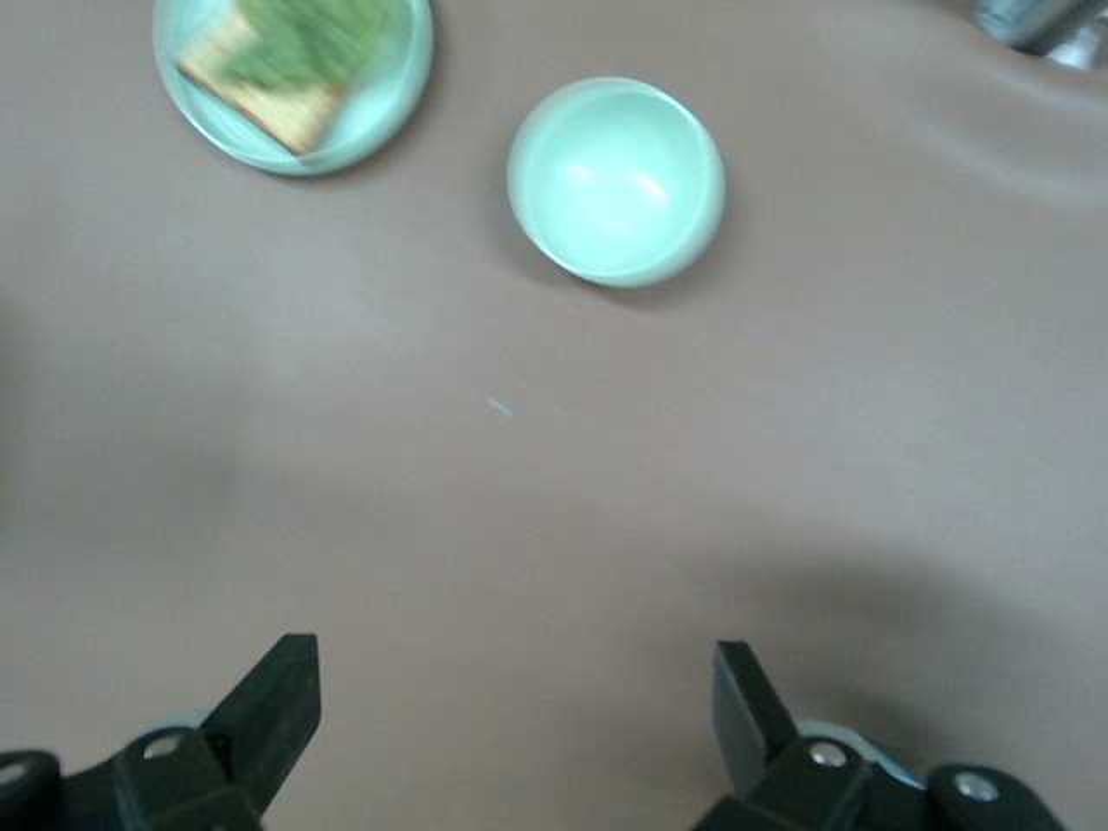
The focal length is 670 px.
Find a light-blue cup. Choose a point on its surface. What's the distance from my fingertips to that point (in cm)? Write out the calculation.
Where the fingertips would meet: pixel (517, 676), depth ≈ 16.4 cm
Light-blue cup: pixel (617, 186), depth ≈ 48.7 cm
Ahead = object depth − fingertip depth = 48.7 − 16.4 = 32.3 cm
Right of the fingertips ≈ 5.2 cm
Down from the fingertips ≈ -23.4 cm
Distance = √(ahead² + right² + down²) = √(32.3² + 5.2² + (-23.4)²) = 40.2 cm
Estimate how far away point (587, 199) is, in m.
0.487
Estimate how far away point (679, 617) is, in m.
0.498
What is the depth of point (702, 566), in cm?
49.7
